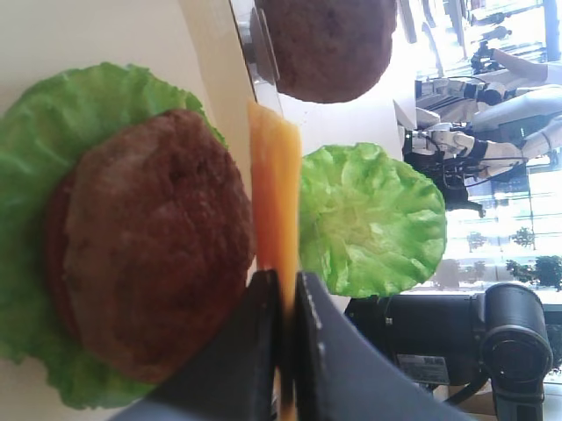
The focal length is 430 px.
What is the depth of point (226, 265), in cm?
16.7
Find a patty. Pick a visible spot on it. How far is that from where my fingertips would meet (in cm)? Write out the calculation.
Where the fingertips would meet: pixel (285, 290), depth ≈ 12.1 cm
Patty: pixel (154, 232), depth ≈ 13.2 cm
Forward = object depth - fingertip depth = 13.2 - 12.1 = 1.1 cm
Right of the fingertips ≈ -4.0 cm
Down from the fingertips ≈ -1.5 cm
Straight-line distance = √(forward² + right² + down²) = √(1.1² + (-4.0)² + (-1.5)²) = 4.4 cm
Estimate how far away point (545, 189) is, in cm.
402.3
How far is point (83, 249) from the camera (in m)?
0.114
